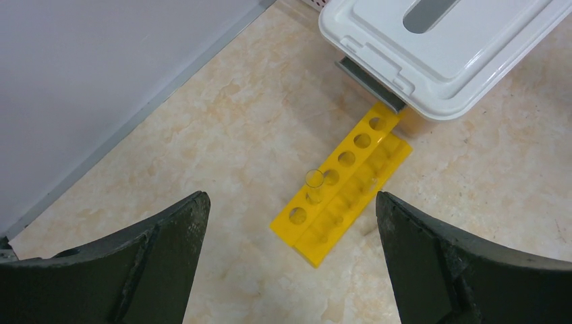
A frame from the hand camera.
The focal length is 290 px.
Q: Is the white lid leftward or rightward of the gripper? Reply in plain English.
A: Measured against the claw, the white lid lies right.
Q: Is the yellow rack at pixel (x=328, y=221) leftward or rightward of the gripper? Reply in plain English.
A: Measured against the claw, the yellow rack lies right.
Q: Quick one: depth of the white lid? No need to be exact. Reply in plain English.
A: The distance between the lens and the white lid is 13 in.
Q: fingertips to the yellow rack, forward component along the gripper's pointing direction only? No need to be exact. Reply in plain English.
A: Projected onto the approach axis, the distance from the fingertips to the yellow rack comes to 5 in.
